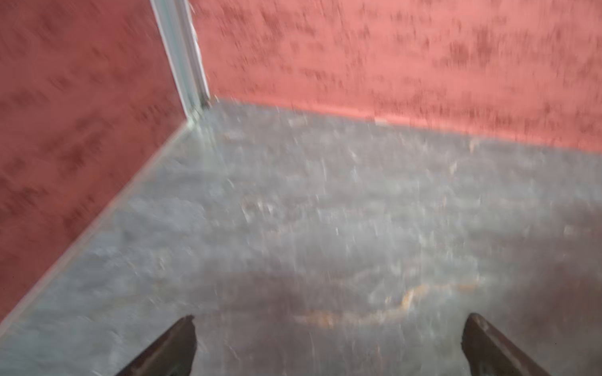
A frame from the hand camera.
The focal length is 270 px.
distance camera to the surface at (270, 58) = 43.4 centimetres
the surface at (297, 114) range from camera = 44.0 centimetres
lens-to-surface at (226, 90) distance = 49.1 centimetres
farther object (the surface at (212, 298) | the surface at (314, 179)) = the surface at (314, 179)
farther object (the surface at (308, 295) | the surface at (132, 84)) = the surface at (132, 84)
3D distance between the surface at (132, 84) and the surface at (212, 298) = 29.5 centimetres
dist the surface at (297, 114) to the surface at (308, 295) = 28.2 centimetres
